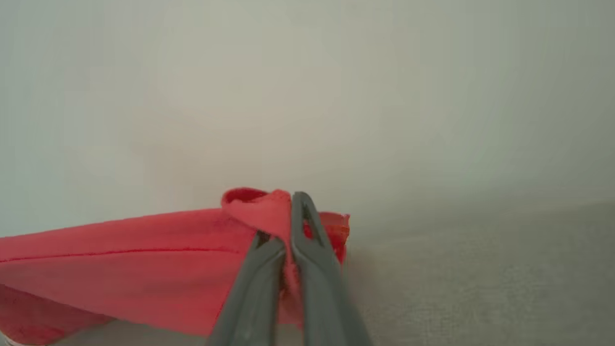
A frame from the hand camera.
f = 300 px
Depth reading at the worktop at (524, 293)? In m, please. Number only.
0.242
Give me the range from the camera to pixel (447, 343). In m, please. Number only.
0.223
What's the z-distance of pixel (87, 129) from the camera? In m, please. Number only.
0.395
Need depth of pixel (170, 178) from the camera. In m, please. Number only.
0.431
